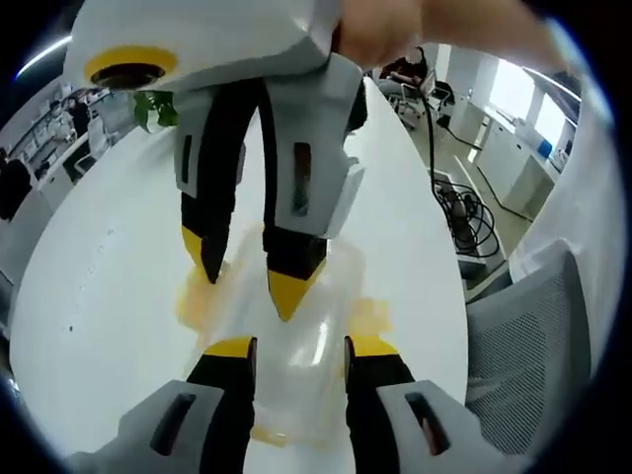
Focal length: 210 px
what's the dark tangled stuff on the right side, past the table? It looks like a bundle of black cables.
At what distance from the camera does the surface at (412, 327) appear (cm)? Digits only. 20.4
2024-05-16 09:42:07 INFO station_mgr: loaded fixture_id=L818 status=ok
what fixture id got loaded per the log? L818
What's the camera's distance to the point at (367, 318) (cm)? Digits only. 21.2
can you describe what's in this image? A fisheye view of a white table in a lab or office, with yellow-tipped grippers around a clear, shiny item with yellow parts, and people and chairs in the background.
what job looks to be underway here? Two grippers seem to be handling a clear, shiny container-like item with yellow parts on the table.
